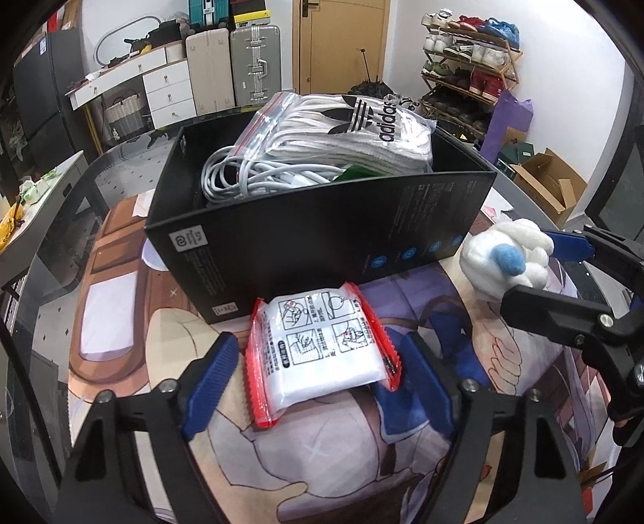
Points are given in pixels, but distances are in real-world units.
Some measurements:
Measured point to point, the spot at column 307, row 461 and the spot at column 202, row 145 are 8 in apart.
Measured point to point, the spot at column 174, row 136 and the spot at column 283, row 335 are 79 in apart.
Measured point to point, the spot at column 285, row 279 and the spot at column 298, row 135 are 3 in apart.
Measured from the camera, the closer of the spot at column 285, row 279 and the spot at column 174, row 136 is the spot at column 285, row 279.
